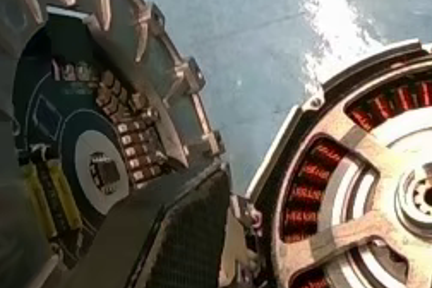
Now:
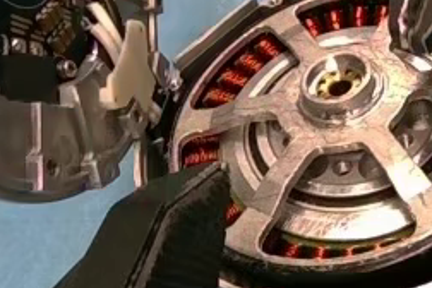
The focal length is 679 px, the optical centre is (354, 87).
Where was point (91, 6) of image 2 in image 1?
hidden
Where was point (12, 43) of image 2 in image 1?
hidden
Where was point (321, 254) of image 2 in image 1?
out of view
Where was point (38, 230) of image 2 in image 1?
out of view
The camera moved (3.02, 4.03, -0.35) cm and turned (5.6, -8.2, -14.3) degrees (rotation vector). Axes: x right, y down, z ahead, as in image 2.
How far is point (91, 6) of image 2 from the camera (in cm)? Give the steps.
Match in image 1: hidden, so can't triangulate
Depth ≈ 13.1 cm
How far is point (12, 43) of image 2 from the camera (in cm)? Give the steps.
Match in image 1: hidden, so can't triangulate
Depth ≈ 10.9 cm
